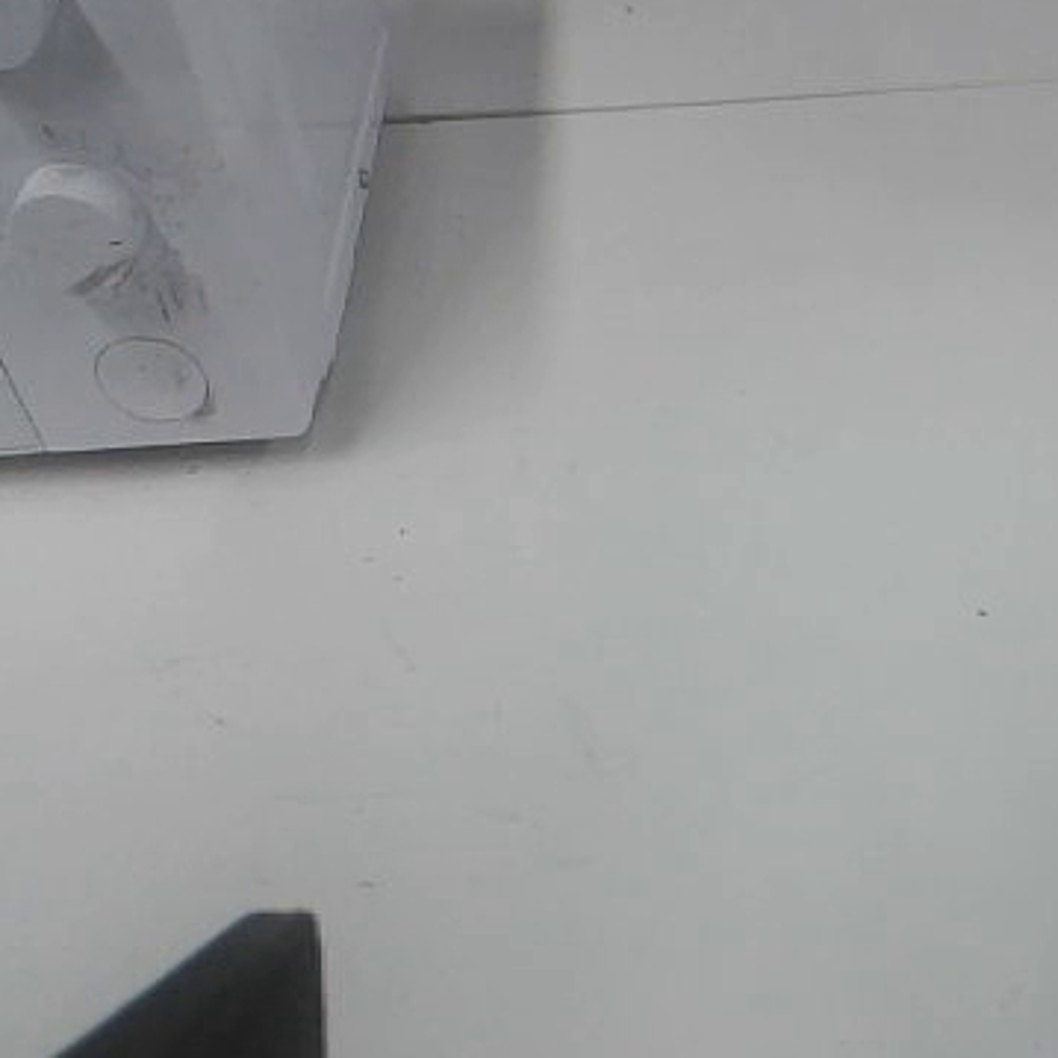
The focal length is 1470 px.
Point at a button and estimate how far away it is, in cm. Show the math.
Pixel: (151, 378)
Edge pixels: (98, 380), (207, 380)
Size in the image = 207 - 98 = 109 px
True size ~ 3.6 cm
Depth = focal length * true size / size in the image = 1470 * 3.6 / 109 = 48.6 cm
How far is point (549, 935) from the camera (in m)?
0.403
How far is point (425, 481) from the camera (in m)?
0.528
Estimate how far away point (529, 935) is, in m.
0.403
